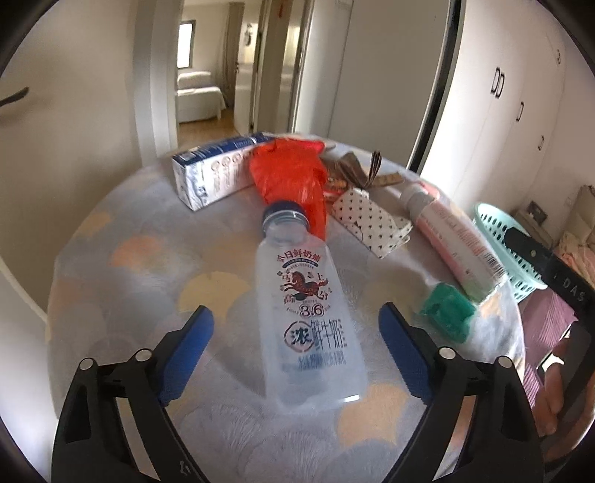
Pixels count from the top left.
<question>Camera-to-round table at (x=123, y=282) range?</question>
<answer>152 mm</answer>
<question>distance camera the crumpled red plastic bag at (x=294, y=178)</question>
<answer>201 mm</answer>
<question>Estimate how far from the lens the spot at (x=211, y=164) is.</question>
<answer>207 mm</answer>
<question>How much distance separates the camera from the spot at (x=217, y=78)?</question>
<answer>3456 mm</answer>
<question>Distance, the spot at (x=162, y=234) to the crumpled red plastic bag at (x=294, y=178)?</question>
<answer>138 mm</answer>
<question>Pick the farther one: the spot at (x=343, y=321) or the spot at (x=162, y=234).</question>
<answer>the spot at (x=162, y=234)</answer>
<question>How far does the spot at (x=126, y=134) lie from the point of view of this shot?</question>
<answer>663 mm</answer>
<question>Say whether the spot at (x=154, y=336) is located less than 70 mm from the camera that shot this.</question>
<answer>no</answer>
